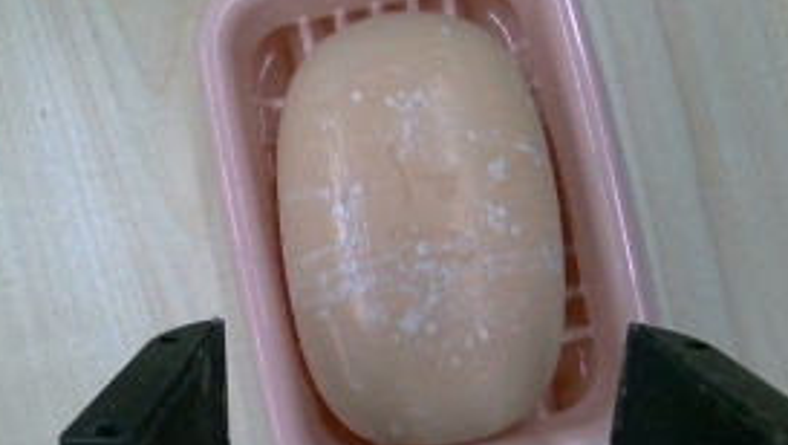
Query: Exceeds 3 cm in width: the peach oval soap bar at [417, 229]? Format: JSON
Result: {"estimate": true}
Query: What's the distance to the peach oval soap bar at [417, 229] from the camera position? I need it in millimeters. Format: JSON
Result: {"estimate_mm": 122}
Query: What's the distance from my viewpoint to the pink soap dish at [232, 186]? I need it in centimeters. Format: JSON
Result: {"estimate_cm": 13.5}
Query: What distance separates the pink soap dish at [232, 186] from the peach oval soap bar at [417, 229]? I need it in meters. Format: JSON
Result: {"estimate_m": 0.042}
